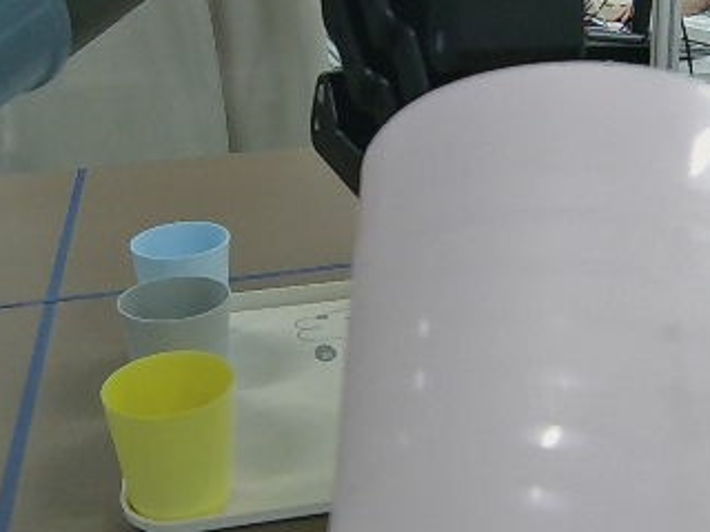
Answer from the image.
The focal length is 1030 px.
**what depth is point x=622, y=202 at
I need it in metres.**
0.134 m

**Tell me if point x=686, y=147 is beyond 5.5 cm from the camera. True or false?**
true

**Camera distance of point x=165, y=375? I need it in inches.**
25.6 in

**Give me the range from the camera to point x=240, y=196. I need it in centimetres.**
118.2 cm

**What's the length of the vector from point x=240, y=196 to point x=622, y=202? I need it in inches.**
41.9 in

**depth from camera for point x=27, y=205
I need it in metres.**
1.187 m

